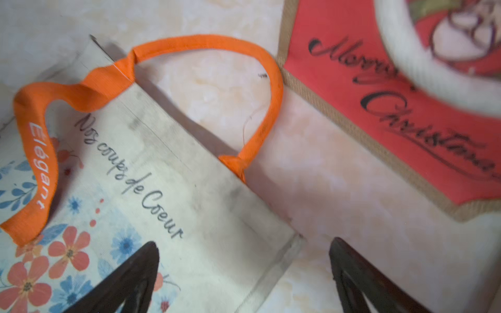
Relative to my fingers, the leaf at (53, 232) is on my left.
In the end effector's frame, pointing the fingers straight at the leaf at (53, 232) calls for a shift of 0.186 meters left and 0.054 meters down.
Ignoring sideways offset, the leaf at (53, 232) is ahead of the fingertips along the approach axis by 0.055 meters.
